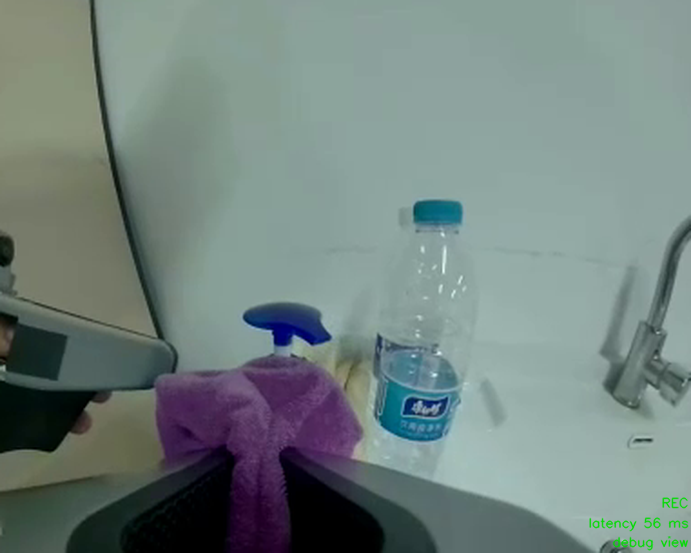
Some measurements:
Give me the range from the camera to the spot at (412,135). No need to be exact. It's 14 in away.
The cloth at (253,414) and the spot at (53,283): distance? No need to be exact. The distance is about 18 in.
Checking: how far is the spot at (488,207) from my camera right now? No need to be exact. The spot at (488,207) sits about 14 in away.
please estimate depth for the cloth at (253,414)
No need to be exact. 4 in from the camera.
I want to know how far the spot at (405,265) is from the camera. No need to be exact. Depth: 8 in.
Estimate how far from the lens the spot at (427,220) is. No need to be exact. Close to 7 in.
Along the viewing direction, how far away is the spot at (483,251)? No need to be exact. The spot at (483,251) sits about 15 in away.
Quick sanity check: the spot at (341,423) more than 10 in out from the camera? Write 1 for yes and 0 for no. 0
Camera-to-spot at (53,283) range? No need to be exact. Its depth is about 11 in.
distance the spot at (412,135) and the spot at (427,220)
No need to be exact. Roughly 9 in in a straight line.
